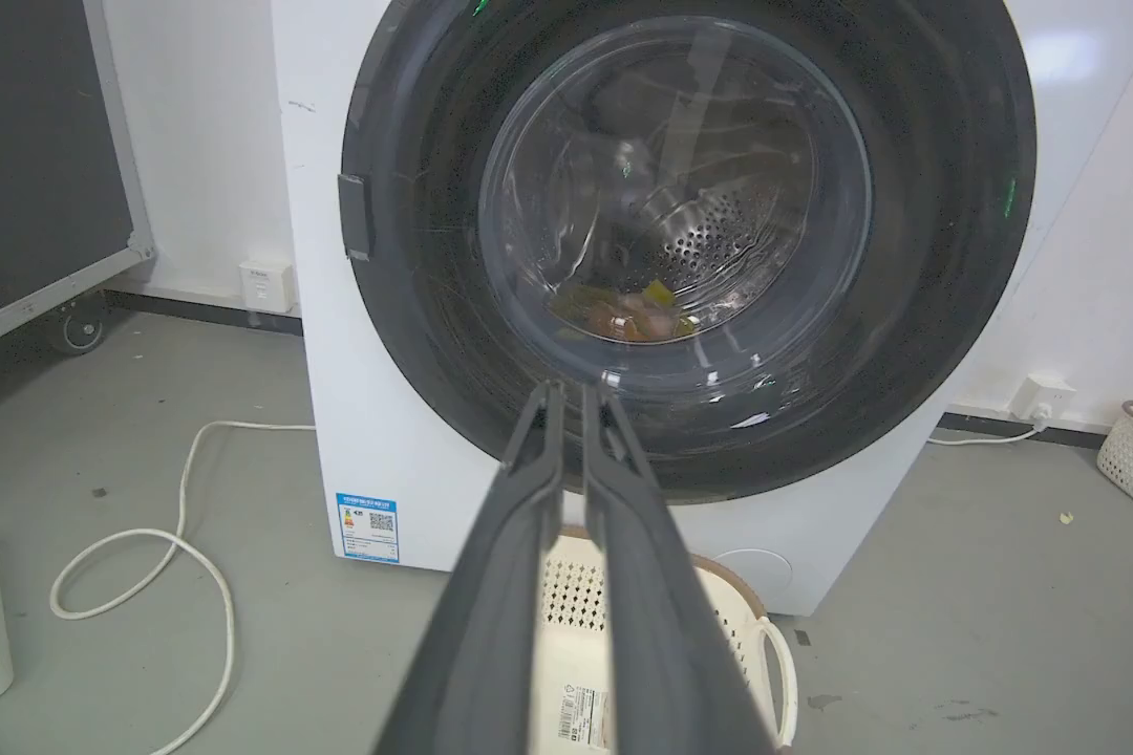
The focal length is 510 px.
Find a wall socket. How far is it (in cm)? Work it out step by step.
Location: (1042, 389)
Edges: (1020, 388), (1064, 412)
Apparent size = √((1064 − 1020)² + (412 − 388)²) = 50 px
Real size ≈ 11.1 cm
Depth = focal length × real size ÷ apparent size = 510 × 11.1 ÷ 50 = 113.2 cm
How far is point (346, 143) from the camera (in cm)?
36.3
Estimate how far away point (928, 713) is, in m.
0.60
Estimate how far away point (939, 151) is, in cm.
34.4
